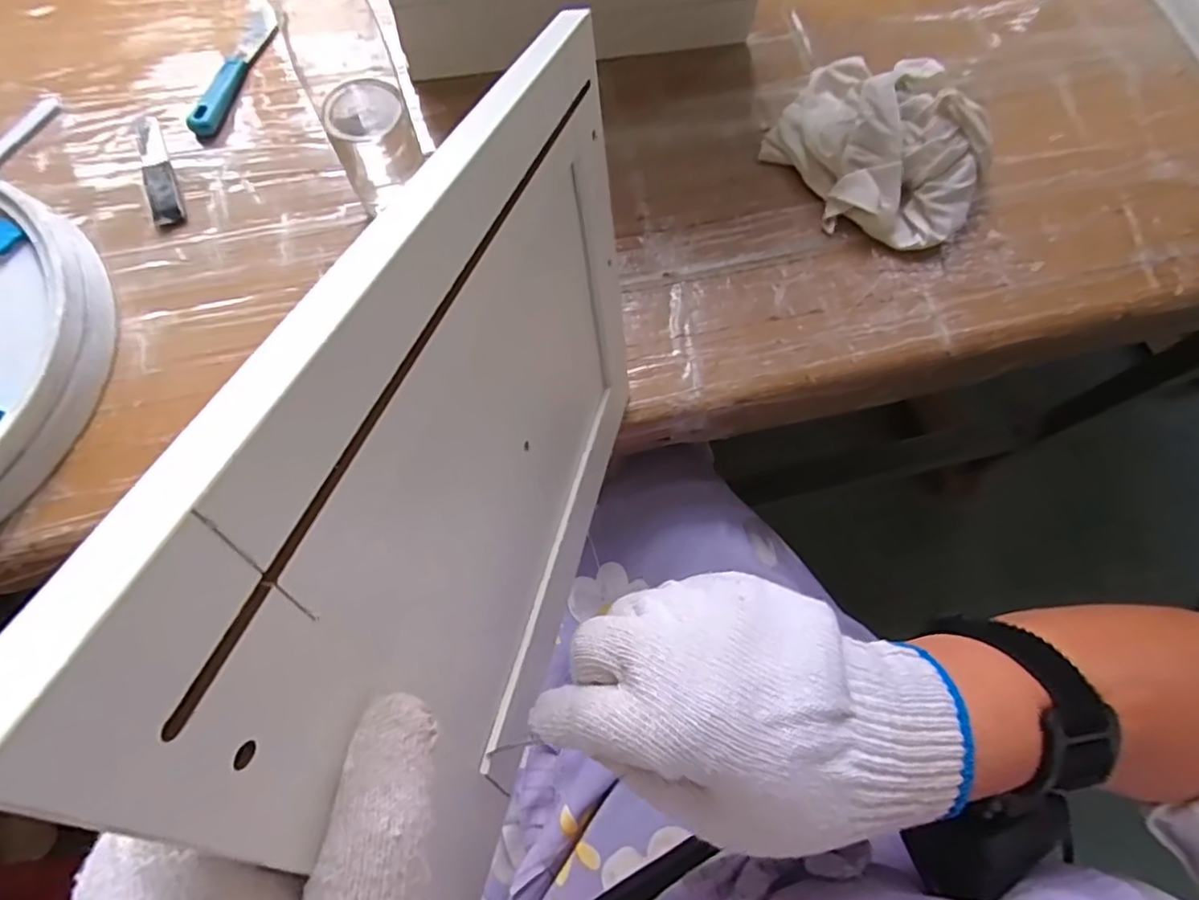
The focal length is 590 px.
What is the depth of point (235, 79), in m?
0.47
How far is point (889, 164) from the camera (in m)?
0.42
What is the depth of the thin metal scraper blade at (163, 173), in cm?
45.2
